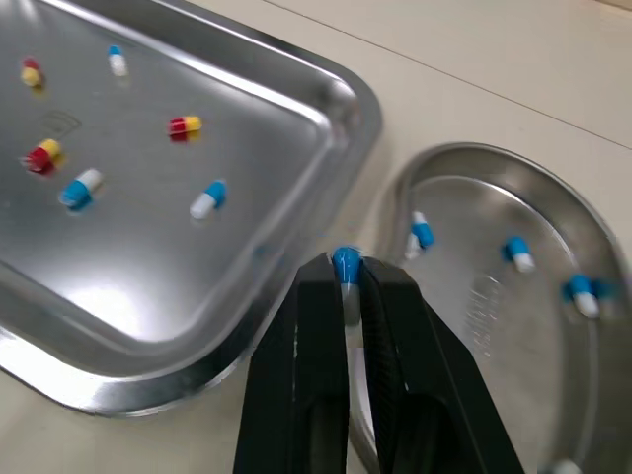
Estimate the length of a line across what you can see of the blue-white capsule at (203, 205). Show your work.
Physical size ≈ 2.2 cm
Edges: (192, 217), (225, 186)
Size in pixels = √((225 − 192)² + (217 − 186)²) = 45 px
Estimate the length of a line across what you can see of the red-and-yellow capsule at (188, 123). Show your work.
Physical size ≈ 1.7 cm
Edges: (168, 126), (201, 122)
Size in pixels = √((201 − 168)² + (126 − 122)²) = 33 px
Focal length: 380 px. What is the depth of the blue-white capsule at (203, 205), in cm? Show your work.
Depth = focal length × physical size / size in pixels = 380 × 2.2 / 45 = 18.6 cm
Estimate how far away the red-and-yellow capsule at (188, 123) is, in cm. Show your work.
Depth = focal length × physical size / size in pixels = 380 × 1.7 / 33 = 19.6 cm
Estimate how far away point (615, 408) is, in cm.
15.0
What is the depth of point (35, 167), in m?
0.18
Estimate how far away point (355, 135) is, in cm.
20.6
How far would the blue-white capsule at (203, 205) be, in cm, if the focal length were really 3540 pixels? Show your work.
Depth = focal length × physical size / size in pixels = 3540 × 2.2 / 45 = 173.1 cm
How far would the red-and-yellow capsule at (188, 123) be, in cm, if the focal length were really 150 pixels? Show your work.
Depth = focal length × physical size / size in pixels = 150 × 1.7 / 33 = 7.7 cm
